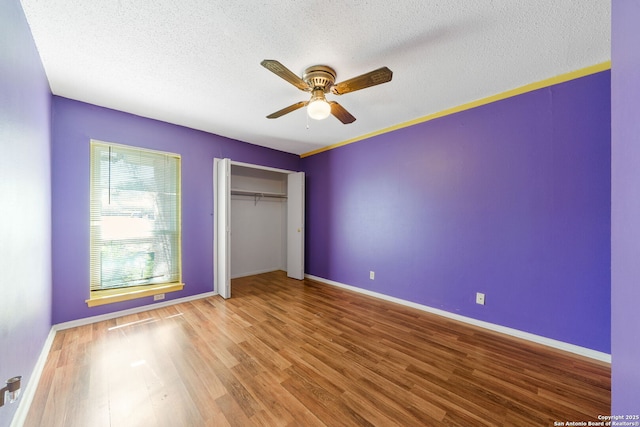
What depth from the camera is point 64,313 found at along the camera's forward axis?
7.81 feet

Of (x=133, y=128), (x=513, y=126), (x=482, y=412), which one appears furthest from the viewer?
(x=133, y=128)

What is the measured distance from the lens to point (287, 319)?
2.62m

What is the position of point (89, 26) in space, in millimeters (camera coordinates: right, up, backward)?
(-1575, 1278, -1488)

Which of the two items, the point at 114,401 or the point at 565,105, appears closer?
the point at 114,401

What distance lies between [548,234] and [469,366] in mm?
1463

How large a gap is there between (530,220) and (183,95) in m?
3.84

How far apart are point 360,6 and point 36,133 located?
2608mm

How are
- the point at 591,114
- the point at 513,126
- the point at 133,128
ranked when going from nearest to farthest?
1. the point at 591,114
2. the point at 513,126
3. the point at 133,128

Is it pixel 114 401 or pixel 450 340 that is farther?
pixel 450 340

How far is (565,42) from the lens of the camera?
1617mm

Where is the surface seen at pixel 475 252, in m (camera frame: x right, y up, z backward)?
(1.79, -0.45, -2.51)

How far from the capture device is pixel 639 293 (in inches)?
26.3

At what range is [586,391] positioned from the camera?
61.0 inches

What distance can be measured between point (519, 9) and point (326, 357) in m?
2.85

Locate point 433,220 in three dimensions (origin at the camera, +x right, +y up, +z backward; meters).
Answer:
(1.47, -0.09, -2.82)

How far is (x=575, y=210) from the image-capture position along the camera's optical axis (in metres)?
1.98

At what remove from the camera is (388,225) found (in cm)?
327

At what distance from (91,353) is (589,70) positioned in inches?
199

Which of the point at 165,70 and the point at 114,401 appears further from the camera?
the point at 165,70

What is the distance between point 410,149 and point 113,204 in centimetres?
393

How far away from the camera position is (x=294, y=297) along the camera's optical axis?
3.36 meters

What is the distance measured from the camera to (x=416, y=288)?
9.71 ft
